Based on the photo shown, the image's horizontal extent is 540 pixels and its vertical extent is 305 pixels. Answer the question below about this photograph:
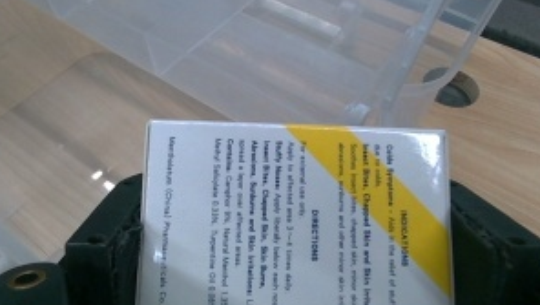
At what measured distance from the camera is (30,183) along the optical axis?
303mm

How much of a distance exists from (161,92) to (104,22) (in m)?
0.15

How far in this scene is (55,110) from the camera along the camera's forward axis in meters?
0.35

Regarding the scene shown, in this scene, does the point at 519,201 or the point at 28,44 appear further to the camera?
the point at 28,44

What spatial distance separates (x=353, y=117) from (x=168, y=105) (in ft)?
0.76

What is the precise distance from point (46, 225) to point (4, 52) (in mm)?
220

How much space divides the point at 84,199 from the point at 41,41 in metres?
0.21

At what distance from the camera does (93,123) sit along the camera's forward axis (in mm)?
340

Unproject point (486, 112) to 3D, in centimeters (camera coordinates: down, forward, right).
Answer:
(-3.4, 35.3, 18.6)

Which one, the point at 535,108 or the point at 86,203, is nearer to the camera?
the point at 86,203

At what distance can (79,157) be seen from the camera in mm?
318

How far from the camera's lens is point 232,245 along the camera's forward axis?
0.07m

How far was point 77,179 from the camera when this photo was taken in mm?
305

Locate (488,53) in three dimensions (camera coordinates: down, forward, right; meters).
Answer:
(-0.095, 0.398, 0.210)

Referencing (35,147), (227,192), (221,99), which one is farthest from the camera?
(35,147)

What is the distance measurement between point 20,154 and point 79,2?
16.6cm

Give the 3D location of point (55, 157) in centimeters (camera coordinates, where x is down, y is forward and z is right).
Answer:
(0.5, 31.8, -17.7)

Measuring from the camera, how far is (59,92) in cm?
36.2

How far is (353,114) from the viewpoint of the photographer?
6.27 inches

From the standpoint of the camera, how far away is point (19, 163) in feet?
1.03

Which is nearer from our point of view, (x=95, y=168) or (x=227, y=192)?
(x=227, y=192)

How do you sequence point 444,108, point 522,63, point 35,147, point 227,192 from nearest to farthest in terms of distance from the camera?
point 227,192 < point 35,147 < point 444,108 < point 522,63

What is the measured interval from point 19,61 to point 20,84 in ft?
0.12
